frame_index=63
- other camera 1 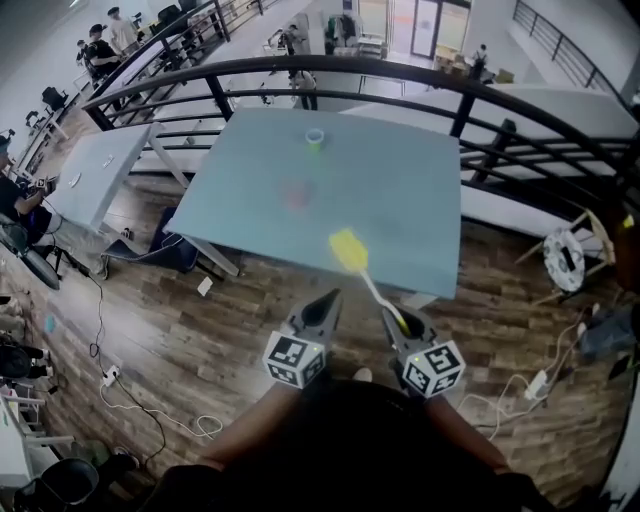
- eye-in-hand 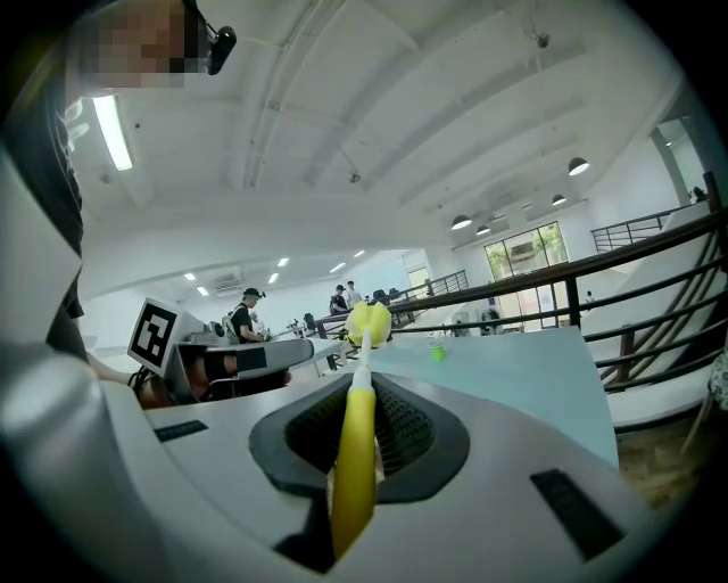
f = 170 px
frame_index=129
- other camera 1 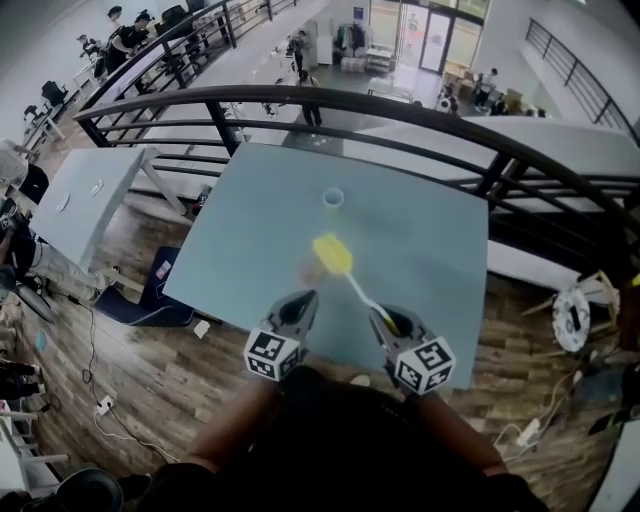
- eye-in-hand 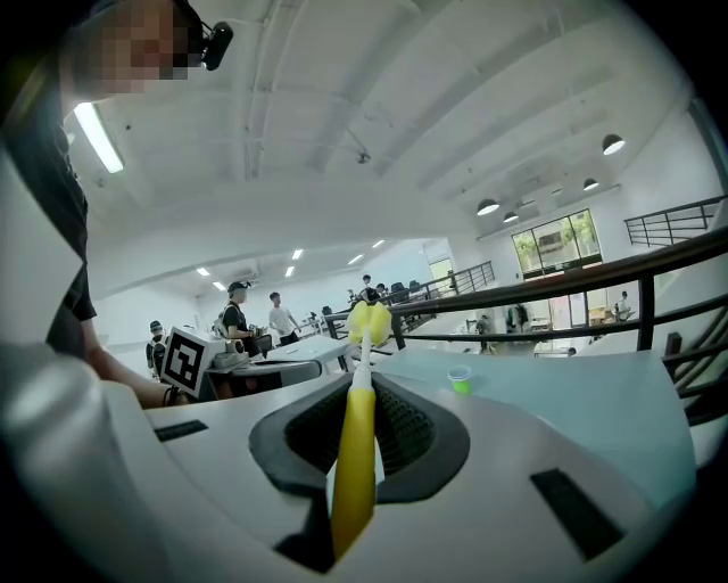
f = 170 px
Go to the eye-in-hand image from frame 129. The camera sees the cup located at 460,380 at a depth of 0.45 m.
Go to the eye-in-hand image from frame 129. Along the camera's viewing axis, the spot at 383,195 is 3.52 m out.
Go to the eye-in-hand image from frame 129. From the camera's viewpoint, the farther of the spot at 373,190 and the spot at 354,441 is the spot at 373,190.
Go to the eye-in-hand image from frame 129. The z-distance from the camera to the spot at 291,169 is 2.44 m.
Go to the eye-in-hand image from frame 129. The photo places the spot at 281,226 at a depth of 2.41 m.
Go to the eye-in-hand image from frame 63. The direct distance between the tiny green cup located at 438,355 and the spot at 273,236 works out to 2.80 m.
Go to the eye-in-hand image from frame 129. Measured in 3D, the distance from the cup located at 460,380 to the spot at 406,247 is 5.26 m.
